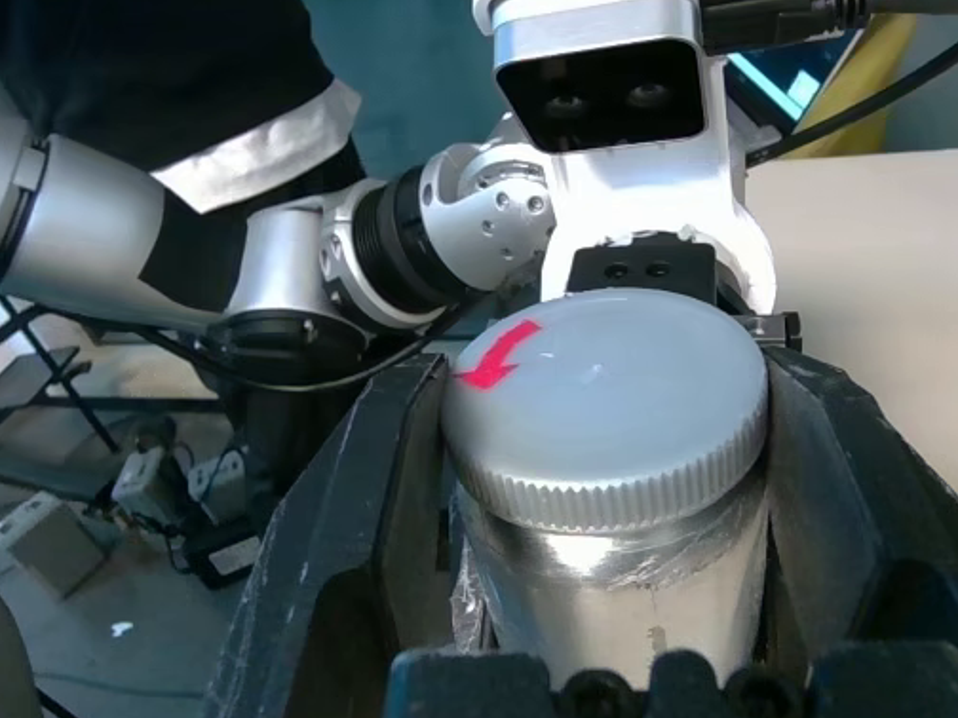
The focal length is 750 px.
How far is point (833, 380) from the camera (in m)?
0.108
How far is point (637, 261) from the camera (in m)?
0.195
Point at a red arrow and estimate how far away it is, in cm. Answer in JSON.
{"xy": [489, 371], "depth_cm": 12.9}
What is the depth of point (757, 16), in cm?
17.0
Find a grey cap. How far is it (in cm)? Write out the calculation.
Location: (603, 409)
Edge pixels: (443, 410), (766, 410)
Apparent span = 766 - 443 = 323 px
True span ≈ 5.1 cm
Distance from the camera = focal length × true span / apparent span = 750 × 5.1 / 323 = 11.8 cm
